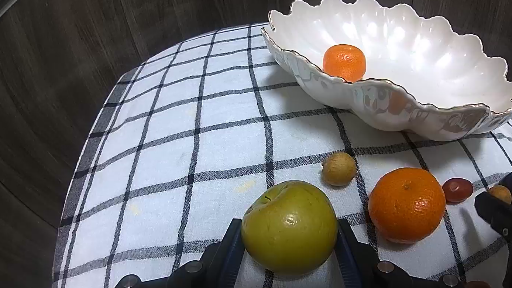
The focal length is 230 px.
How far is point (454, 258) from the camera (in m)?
0.111
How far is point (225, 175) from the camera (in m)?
0.162
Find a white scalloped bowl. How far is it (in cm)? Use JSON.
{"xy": [430, 81], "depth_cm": 22.3}
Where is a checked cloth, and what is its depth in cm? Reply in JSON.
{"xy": [208, 124], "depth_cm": 19.7}
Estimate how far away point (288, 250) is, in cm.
9.0
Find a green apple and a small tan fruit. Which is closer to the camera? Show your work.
Green apple: pixel (290, 225), depth ≈ 9.2 cm
Small tan fruit: pixel (339, 169), depth ≈ 14.2 cm
Depths: 9.2 < 14.2
Closer to the camera: green apple
